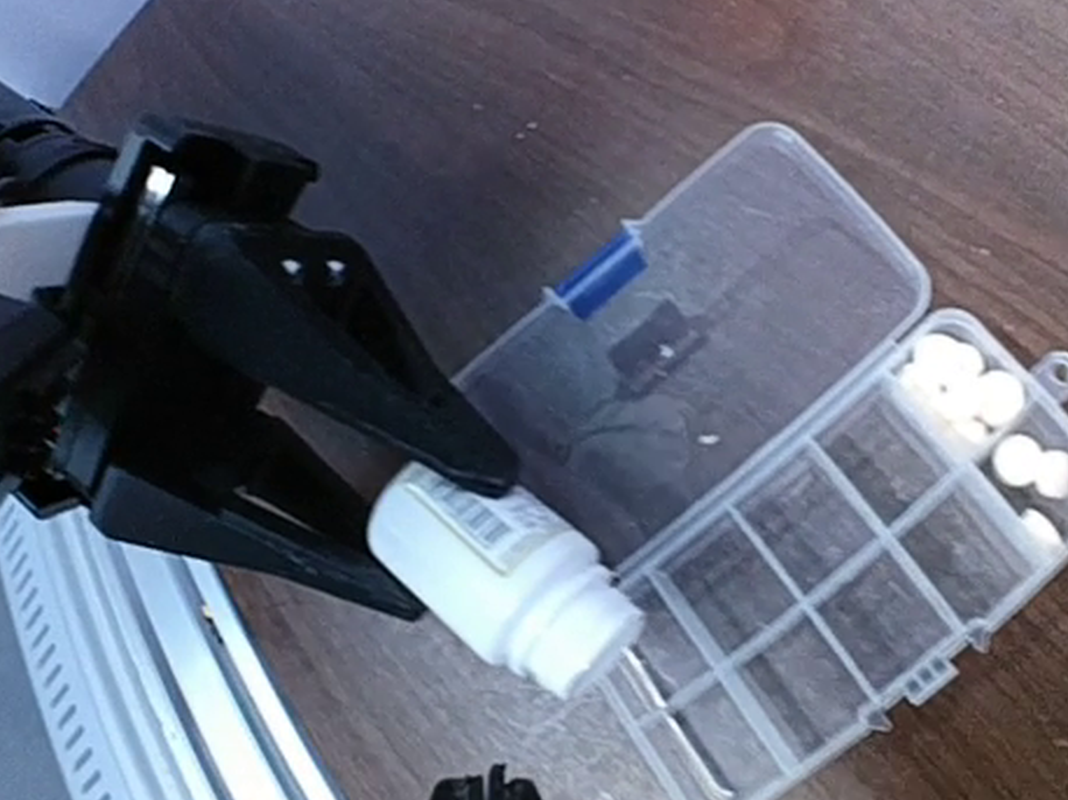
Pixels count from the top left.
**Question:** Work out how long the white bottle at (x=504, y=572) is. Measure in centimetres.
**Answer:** 5.8 cm

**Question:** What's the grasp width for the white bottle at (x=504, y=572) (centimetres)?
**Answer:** 3.1 cm

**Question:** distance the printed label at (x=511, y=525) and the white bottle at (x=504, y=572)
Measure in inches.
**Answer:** 0.4 in

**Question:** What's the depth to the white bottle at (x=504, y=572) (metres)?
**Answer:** 0.149 m

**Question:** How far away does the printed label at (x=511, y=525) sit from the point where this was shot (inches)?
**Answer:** 6.1 in

